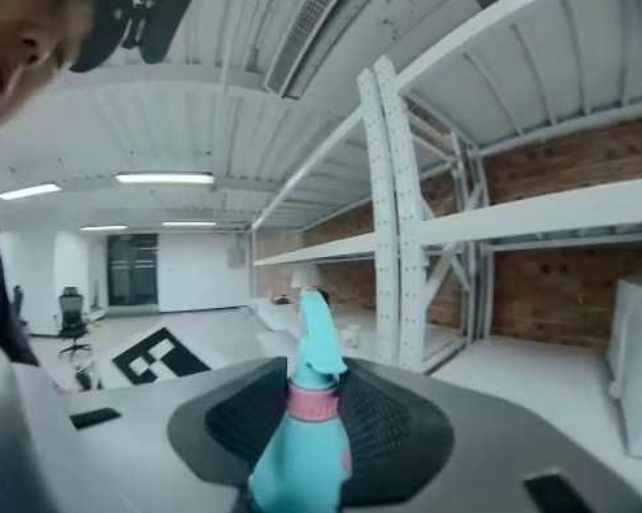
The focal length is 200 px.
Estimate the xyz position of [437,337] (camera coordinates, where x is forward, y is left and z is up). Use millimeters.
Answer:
(824, -558, -379)

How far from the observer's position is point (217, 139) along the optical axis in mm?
2073

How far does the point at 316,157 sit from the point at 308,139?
183.0 centimetres

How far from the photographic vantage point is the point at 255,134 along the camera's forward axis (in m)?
2.112

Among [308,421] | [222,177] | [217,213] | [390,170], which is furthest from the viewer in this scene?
[217,213]

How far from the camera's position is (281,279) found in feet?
10.773

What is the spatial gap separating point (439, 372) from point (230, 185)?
3.701 metres

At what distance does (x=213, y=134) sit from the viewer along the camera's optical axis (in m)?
1.963

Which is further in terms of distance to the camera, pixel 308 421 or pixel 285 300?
pixel 285 300

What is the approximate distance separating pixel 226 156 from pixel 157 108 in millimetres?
1195

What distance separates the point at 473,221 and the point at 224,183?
3.640m

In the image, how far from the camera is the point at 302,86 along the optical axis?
1.190m

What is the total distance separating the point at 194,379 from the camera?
0.062m

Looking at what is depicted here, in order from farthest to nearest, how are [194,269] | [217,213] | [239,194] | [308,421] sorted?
[194,269] > [217,213] > [239,194] > [308,421]

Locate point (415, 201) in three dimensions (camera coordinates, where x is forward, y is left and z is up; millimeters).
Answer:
(434, -222, 129)

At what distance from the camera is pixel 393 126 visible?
0.472 meters

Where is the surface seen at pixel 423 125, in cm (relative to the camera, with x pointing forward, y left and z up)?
(68.1, -42.3, 54.1)

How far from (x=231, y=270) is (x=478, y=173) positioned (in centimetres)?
691.2

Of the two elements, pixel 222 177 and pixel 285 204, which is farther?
pixel 222 177

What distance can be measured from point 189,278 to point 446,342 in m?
6.911

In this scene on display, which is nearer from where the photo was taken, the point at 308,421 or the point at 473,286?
the point at 308,421

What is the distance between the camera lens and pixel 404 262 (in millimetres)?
457

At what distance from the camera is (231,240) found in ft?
21.207
